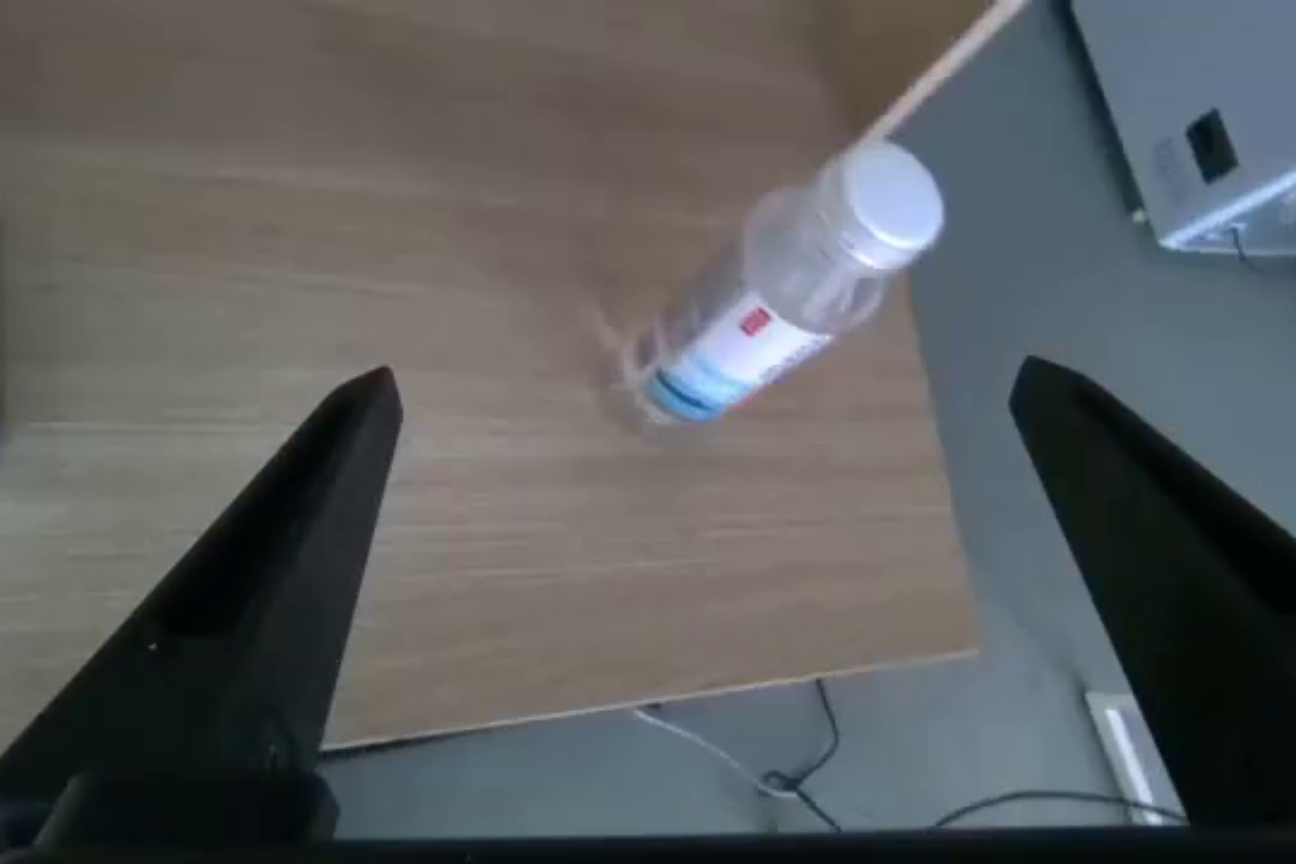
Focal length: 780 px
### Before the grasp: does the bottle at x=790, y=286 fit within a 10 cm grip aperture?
Yes.

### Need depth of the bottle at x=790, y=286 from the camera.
27.0 cm.

